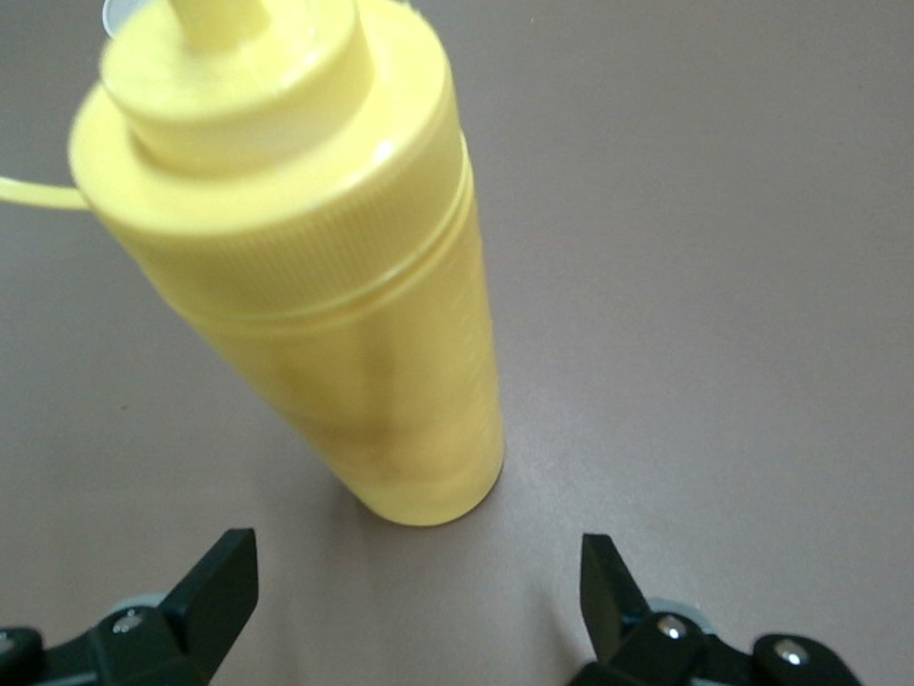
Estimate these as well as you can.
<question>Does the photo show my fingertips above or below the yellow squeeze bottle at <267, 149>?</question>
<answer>Below.</answer>
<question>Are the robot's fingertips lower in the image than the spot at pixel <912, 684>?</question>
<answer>No.</answer>
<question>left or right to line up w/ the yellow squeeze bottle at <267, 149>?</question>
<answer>Left.</answer>
